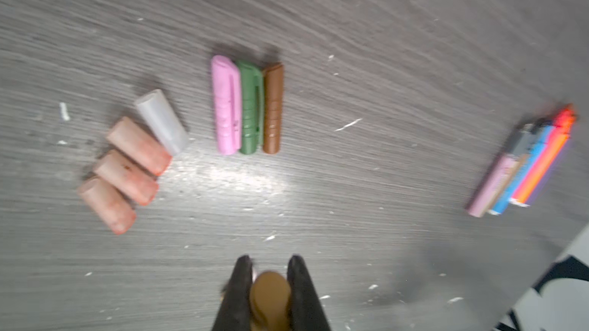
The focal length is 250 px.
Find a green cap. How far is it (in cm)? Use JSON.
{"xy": [250, 108], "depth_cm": 15.8}
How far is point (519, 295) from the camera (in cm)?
54.8
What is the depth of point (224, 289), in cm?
24.0
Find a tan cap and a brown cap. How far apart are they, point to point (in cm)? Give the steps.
Tan cap: at (271, 291), depth ~ 7.4 cm
Brown cap: at (273, 110), depth ~ 16.4 cm
Offset in the image plane ~ 5.6 cm
Depth offset = 16.4 - 7.4 = 9.0 cm
Distance = sqrt(offset in the image plane**2 + depth offset**2) = sqrt(5.6**2 + 9.0**2) = 10.6 cm
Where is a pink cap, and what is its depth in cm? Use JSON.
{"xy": [226, 104], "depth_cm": 15.3}
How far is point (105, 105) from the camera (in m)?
0.144
